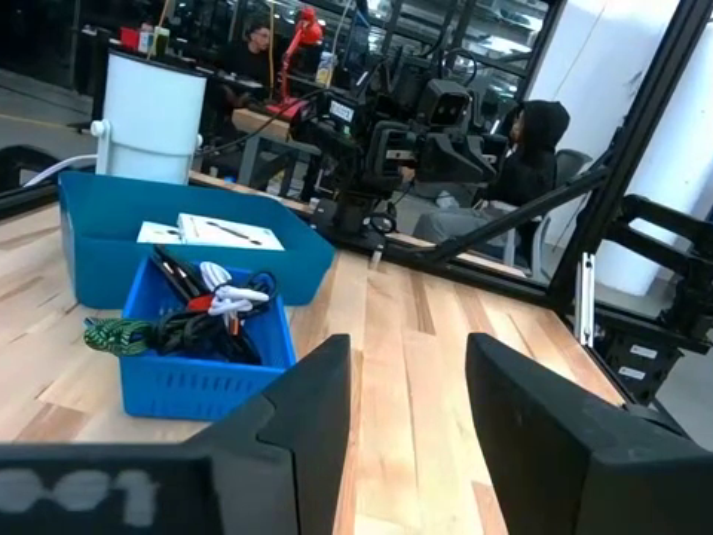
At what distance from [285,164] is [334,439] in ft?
9.765

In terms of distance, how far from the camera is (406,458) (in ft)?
1.170

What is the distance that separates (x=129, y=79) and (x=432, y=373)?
45.2 cm

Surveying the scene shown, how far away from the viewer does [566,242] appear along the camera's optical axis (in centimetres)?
77.8

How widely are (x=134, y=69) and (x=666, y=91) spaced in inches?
27.08

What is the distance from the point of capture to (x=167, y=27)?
403.1 cm

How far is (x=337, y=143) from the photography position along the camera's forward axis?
0.762 meters

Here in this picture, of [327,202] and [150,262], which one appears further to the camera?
[327,202]

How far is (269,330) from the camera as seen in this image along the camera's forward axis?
393 mm

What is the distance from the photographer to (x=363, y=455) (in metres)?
0.347

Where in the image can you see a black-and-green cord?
(115, 335)

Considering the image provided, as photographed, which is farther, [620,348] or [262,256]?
[620,348]

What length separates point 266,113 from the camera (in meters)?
2.112

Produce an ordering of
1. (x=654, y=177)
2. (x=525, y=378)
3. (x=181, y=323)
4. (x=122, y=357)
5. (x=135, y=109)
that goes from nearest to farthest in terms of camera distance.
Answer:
(x=525, y=378) → (x=122, y=357) → (x=181, y=323) → (x=135, y=109) → (x=654, y=177)

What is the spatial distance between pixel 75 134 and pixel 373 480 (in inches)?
173.59

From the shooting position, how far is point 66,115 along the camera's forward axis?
4179 mm

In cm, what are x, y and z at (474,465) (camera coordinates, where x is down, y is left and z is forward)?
(15.5, -9.3, 37.1)

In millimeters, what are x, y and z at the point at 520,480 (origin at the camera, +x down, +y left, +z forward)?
(35, -27, 77)
